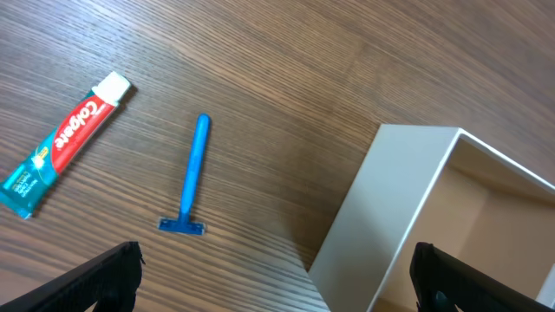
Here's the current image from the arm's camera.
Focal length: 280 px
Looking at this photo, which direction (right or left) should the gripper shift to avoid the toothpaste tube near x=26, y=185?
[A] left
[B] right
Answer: B
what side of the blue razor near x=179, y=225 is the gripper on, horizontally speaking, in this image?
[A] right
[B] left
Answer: A
